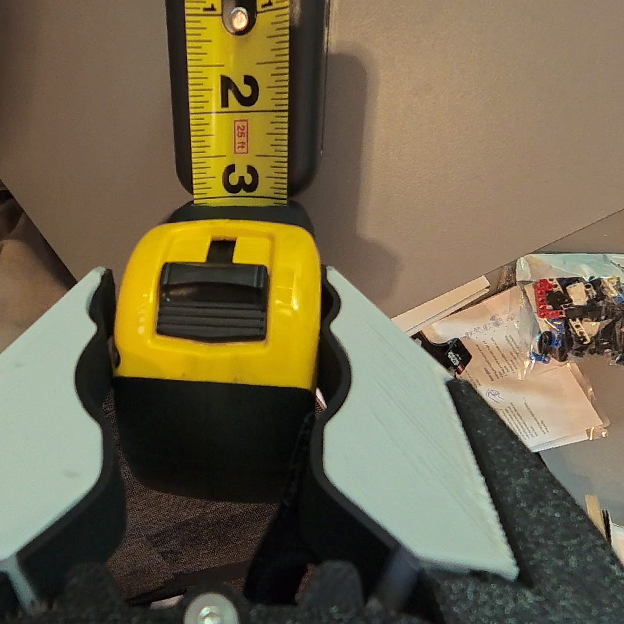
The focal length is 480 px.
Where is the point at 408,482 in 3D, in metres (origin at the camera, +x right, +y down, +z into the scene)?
(0.013, 0.026, 0.075)

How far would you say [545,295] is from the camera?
576 millimetres

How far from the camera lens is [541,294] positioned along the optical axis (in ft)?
1.894

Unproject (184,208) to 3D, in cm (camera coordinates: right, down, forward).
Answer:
(-3.9, -3.1, 13.8)

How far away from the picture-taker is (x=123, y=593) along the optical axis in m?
1.863

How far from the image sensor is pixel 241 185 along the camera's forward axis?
0.156m

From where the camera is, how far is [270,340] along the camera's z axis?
101 millimetres

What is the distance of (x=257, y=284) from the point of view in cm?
10.4

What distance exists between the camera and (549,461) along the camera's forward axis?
707 millimetres

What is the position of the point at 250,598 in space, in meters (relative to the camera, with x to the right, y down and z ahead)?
(-0.012, 0.055, 0.090)

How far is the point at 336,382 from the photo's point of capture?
100 mm

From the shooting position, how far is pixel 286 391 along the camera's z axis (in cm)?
10.3
